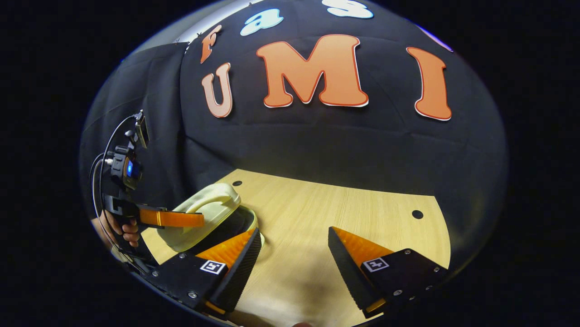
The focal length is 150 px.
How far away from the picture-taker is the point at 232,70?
0.48 m

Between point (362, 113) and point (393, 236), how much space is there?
1.525 ft

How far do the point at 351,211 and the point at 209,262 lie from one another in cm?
52.0

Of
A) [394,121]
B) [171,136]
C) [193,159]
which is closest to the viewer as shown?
[394,121]

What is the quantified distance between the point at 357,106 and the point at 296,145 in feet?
0.96

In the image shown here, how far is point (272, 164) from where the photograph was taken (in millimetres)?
717

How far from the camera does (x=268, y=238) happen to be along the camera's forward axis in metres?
0.42

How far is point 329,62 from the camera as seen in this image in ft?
1.10

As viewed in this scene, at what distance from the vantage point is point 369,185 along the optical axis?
0.56 meters

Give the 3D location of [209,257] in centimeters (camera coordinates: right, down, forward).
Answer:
(-6.3, 7.7, 7.8)

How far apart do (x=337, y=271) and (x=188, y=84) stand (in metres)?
1.31

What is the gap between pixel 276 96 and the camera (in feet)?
1.58

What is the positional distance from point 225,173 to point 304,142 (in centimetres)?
63.1

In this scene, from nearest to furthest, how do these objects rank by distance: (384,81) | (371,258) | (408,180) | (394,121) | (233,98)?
(371,258) < (384,81) < (394,121) < (408,180) < (233,98)

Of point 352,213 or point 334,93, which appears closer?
point 334,93

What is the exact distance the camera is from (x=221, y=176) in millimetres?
934

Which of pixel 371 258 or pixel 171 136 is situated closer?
pixel 371 258

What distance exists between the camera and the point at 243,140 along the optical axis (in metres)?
0.69

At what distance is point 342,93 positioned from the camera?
38.2cm

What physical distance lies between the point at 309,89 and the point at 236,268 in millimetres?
516

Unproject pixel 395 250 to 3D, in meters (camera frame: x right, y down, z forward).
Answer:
(0.315, 0.287, 0.295)

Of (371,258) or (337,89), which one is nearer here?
(371,258)

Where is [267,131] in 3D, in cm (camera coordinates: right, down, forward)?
(-10.9, -17.3, 60.4)
